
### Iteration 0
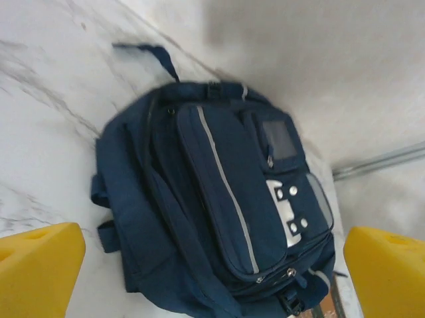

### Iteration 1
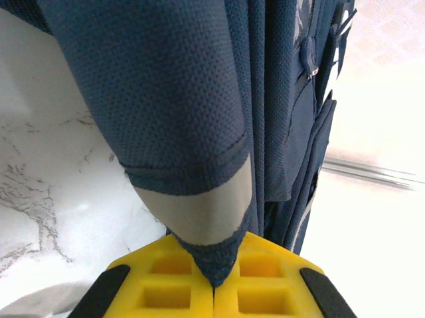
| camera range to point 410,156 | 62.4 cm. |
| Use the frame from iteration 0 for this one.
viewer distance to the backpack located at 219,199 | 30.8 cm. |
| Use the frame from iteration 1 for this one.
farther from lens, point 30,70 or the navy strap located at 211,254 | Point 30,70. |
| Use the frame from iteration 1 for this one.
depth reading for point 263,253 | 7.0 cm. |
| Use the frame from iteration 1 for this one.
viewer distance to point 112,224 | 16.0 cm. |
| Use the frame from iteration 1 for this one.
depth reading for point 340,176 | 77.9 cm. |
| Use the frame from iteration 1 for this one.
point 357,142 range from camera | 67.7 cm. |
